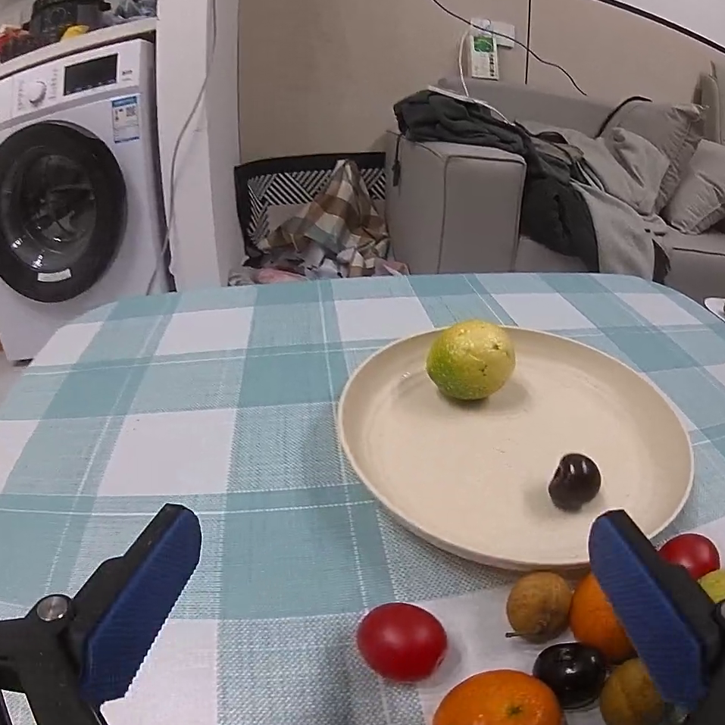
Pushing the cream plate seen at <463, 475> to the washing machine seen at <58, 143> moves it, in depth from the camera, farther
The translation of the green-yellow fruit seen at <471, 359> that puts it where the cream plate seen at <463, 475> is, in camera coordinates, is 0.9 cm to the left, 6.0 cm down and 3.4 cm back.
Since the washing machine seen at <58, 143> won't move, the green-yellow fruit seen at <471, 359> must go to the left in the image to meet it.
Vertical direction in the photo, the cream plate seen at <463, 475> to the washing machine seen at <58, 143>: up.
